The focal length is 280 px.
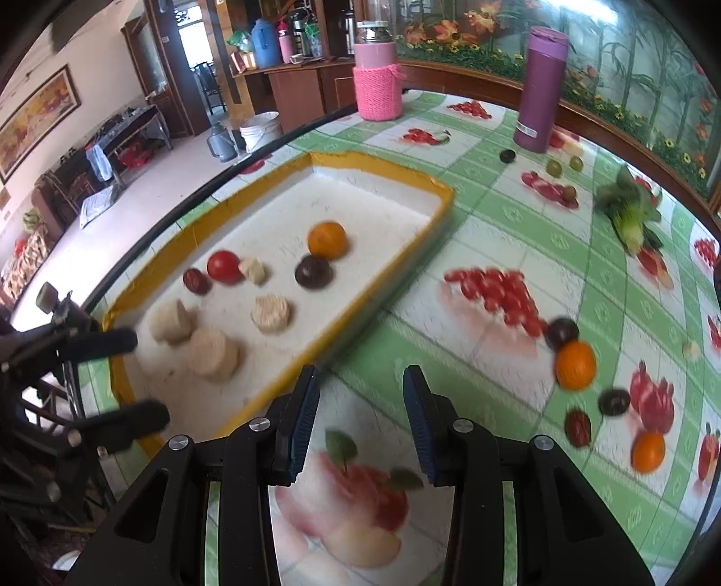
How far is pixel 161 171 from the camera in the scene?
2.201 metres

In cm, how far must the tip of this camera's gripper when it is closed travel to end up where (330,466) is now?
6.7

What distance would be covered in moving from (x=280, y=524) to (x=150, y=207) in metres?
2.584

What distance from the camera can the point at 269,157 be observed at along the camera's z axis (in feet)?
1.156

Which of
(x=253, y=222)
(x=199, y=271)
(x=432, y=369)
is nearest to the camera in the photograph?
(x=432, y=369)

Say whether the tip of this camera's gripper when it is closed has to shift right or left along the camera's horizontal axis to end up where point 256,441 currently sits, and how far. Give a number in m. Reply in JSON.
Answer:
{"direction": "left", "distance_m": 0.030}

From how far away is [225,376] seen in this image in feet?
0.557

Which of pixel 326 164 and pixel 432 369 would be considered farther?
pixel 326 164

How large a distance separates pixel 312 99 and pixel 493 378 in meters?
1.567

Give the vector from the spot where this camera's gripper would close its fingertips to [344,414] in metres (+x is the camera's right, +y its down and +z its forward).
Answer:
(-0.010, 0.034, 0.033)

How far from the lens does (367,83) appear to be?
0.338 m

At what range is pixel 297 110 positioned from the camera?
4.305 ft

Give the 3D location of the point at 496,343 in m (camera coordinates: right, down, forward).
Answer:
(0.098, 0.030, 0.178)

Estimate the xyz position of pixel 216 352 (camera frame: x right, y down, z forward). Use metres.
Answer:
(-0.092, 0.034, 0.162)

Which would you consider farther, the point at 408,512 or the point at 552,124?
the point at 552,124

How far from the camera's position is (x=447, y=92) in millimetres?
921

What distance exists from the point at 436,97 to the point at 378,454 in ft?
2.058

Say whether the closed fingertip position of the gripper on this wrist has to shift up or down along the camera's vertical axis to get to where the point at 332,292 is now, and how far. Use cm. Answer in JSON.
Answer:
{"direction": "up", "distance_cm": 4.3}

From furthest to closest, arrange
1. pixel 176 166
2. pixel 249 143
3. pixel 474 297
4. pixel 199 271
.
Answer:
1. pixel 176 166
2. pixel 249 143
3. pixel 199 271
4. pixel 474 297

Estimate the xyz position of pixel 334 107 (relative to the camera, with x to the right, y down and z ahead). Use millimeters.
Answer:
(-127, -1032, 1217)

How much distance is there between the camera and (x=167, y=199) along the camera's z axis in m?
1.793

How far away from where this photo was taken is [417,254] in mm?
201

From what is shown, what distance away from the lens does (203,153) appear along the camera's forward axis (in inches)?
86.79

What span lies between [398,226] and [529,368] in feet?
0.535

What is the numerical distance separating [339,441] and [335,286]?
0.114 meters

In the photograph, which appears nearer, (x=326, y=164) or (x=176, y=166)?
(x=326, y=164)

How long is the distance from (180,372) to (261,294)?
0.094 metres
